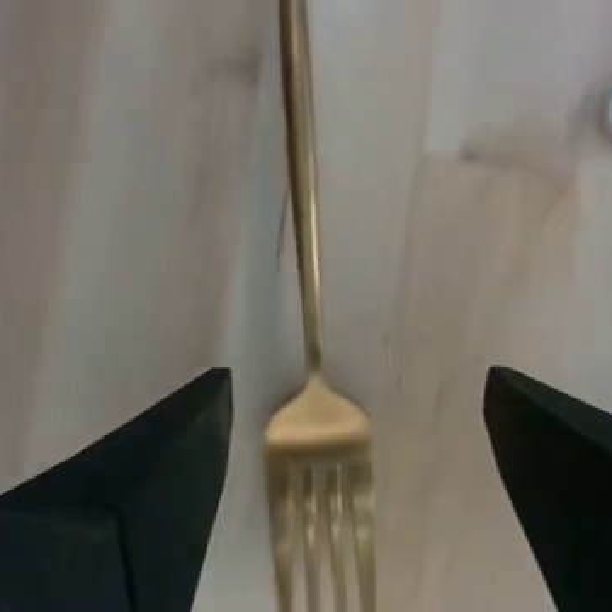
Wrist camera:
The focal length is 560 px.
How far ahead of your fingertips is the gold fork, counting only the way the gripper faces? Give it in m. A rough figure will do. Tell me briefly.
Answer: 0.02 m from the fingertips.
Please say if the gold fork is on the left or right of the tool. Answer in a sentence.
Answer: I'm going with left.
